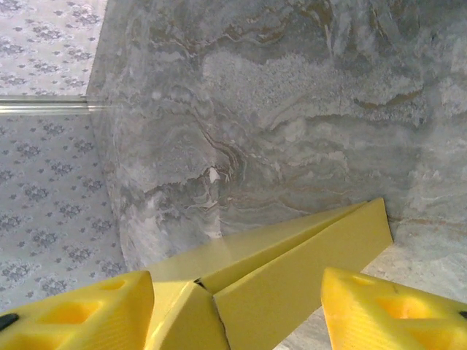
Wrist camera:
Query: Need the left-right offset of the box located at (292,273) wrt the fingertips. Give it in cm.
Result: right: 2.6 centimeters
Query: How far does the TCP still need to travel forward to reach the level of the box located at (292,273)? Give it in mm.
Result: ~29 millimeters
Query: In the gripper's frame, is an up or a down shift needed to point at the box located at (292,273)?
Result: down
